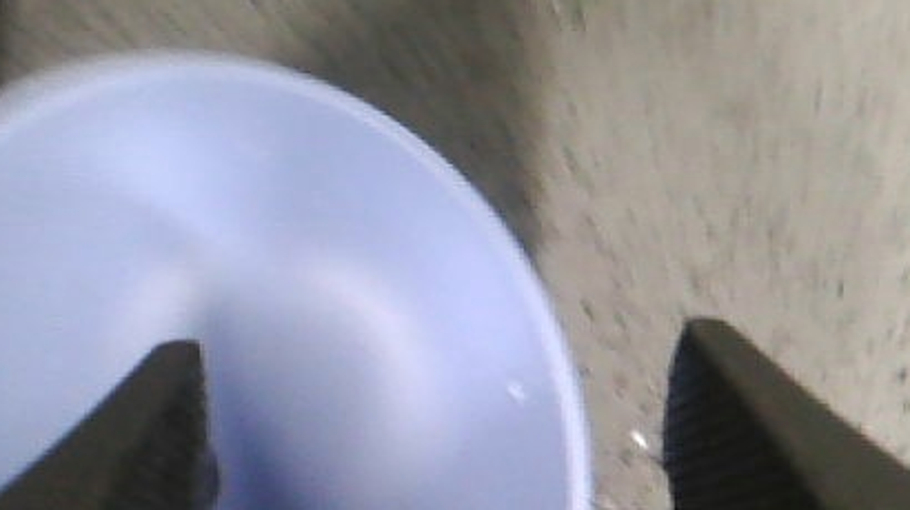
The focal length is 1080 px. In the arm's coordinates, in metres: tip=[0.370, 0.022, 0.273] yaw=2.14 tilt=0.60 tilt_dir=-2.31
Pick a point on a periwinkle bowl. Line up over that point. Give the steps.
Periwinkle bowl: pixel (56, 338)
Where the gripper would land: (524, 383)
Gap right in the image ≈ -0.113 m
Gap up in the image ≈ 0.012 m
Image right, in the arm's axes = (cos(yaw), sin(yaw)) = (cos(2.14), sin(2.14)) = (-0.539, 0.842)
Image up, in the arm's axes = (-sin(yaw), cos(yaw)) = (-0.842, -0.539)
Move = gap right × image right + gap up × image up = -0.113 × (-0.539, 0.842) + 0.012 × (-0.842, -0.539) = (0.051, -0.102) m
New position = tip + move = (0.370, 0.022) + (0.051, -0.102) = (0.421, -0.080) m
Length of the move = √(0.051² + (-0.102)²) = 0.114 m
Already lined up (within 0.02 m)? 0.114 ≥ 0.02, so no
